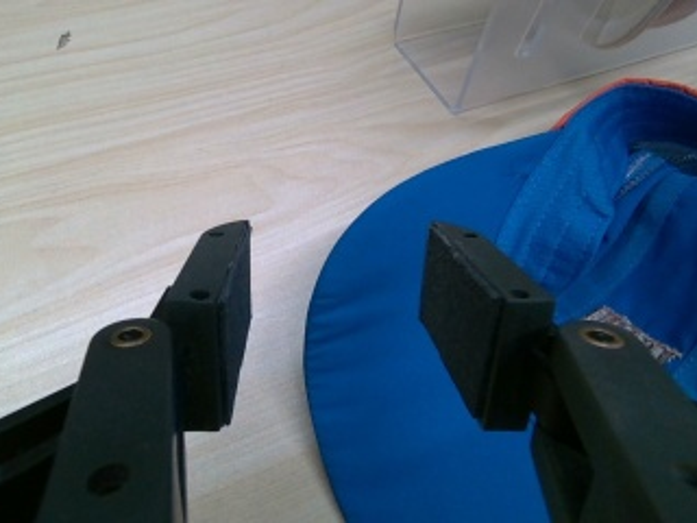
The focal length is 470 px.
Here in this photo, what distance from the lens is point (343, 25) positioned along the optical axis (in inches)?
10.81

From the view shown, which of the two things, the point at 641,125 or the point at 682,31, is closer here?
the point at 641,125

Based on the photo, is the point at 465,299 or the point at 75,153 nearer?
the point at 465,299

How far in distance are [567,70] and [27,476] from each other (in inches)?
11.03

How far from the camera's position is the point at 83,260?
17.6 centimetres

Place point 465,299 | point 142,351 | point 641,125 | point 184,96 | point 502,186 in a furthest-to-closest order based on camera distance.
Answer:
point 184,96, point 641,125, point 502,186, point 465,299, point 142,351

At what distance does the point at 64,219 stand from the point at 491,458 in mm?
184

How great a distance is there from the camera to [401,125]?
9.27 inches

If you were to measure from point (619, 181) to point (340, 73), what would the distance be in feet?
0.47

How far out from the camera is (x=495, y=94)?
0.24m

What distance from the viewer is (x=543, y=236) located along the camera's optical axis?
0.562 ft

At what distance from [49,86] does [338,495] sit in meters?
0.23

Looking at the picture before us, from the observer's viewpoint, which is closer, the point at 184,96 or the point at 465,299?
the point at 465,299

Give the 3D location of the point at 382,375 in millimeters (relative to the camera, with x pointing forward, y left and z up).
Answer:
(155, -11, -37)

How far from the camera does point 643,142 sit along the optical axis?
0.21 meters

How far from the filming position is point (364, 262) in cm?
15.5

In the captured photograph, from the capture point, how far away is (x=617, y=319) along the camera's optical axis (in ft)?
0.60

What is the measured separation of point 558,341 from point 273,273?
12.4cm

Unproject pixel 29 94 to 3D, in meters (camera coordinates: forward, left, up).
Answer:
(0.219, 0.157, 0.082)

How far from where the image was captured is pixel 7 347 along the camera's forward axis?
0.15 metres

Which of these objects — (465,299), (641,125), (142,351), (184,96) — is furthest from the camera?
(184,96)

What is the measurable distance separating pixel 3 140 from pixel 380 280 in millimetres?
185

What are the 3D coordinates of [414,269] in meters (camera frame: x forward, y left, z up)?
(0.161, -0.022, -0.003)
